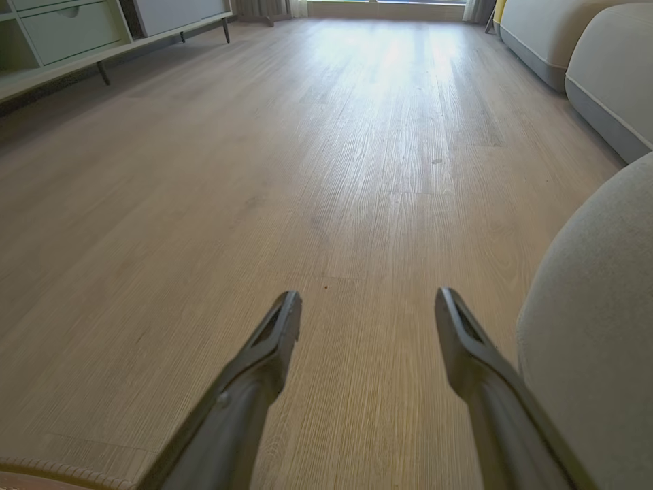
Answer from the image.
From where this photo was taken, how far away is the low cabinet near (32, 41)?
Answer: 109.5 cm
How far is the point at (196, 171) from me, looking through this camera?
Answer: 93.8 cm
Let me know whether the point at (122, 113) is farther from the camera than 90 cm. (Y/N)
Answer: Y
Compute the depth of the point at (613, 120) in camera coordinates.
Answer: 81.1 cm
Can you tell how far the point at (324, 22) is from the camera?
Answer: 279.9 cm
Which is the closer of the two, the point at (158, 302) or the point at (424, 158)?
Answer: The point at (158, 302)
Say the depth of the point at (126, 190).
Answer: 88.0 cm
